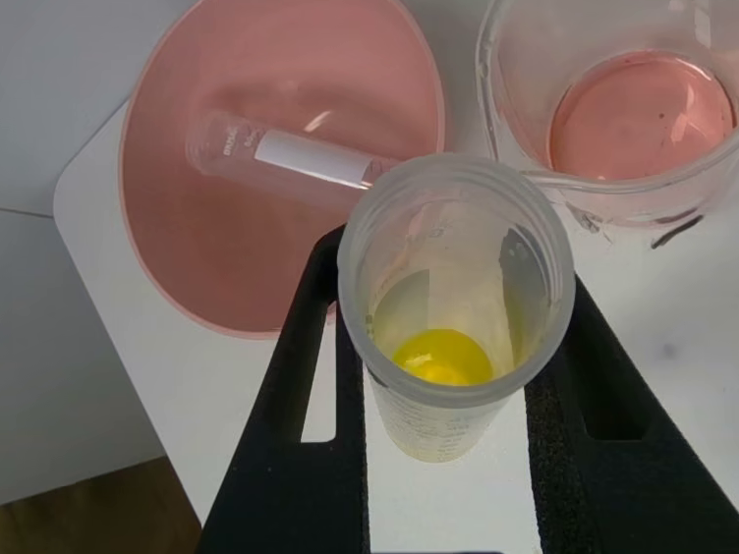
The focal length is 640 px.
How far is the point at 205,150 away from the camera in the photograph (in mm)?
286

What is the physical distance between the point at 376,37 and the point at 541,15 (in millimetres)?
88

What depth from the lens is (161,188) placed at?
291 mm

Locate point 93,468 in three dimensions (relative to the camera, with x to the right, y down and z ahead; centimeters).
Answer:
(-35.4, 24.5, 82.2)

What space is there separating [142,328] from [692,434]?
0.288 meters

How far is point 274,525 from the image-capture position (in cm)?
6.9

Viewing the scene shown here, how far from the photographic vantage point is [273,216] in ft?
1.042

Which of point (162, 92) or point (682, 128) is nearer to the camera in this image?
point (682, 128)

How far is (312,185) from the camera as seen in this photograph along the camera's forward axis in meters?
0.271

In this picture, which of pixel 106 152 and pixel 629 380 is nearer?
pixel 629 380

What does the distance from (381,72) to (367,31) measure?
2.3cm

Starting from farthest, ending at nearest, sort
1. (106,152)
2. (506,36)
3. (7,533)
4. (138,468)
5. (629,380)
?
(7,533) → (138,468) → (106,152) → (506,36) → (629,380)

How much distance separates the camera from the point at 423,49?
0.219 metres

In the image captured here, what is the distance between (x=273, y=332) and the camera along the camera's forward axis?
24.6 centimetres

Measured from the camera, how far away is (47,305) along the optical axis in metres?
0.499

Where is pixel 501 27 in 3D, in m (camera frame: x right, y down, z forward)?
(0.038, -0.072, 0.180)

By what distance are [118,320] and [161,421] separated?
6.6 cm
